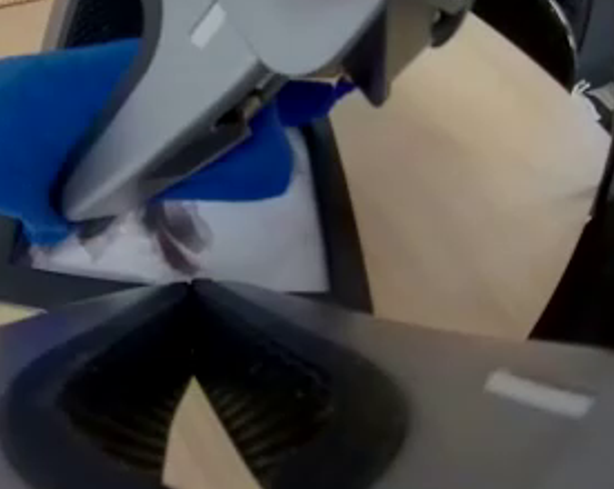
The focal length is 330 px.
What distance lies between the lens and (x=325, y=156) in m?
0.168

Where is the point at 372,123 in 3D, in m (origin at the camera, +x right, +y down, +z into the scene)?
(0.042, -0.070, 0.202)

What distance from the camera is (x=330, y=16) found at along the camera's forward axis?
0.060 metres

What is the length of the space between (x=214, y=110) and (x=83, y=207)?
65 mm

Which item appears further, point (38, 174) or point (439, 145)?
point (439, 145)

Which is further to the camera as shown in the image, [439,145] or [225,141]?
[439,145]

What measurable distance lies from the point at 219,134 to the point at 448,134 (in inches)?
6.74

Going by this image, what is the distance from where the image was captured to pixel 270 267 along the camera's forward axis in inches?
5.45

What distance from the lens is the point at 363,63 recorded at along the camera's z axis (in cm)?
8.1

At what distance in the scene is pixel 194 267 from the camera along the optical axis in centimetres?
12.8

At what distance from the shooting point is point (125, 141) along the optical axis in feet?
0.293

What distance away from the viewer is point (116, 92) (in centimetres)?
8.5

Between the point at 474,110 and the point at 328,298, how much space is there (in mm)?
191

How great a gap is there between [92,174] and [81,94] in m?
0.029

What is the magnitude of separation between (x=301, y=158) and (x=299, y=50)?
97mm

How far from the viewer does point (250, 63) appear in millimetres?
72

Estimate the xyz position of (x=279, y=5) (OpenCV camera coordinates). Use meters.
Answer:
(-0.003, -0.052, 0.063)

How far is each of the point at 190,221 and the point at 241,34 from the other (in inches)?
3.26

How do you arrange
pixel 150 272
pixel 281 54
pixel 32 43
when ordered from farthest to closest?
pixel 32 43
pixel 150 272
pixel 281 54

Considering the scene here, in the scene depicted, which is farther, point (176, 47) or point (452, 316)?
point (452, 316)

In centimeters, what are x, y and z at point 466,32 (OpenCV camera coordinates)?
(17.4, -19.1, 29.9)

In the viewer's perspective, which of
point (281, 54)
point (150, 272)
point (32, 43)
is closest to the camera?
point (281, 54)

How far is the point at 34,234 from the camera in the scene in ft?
0.329
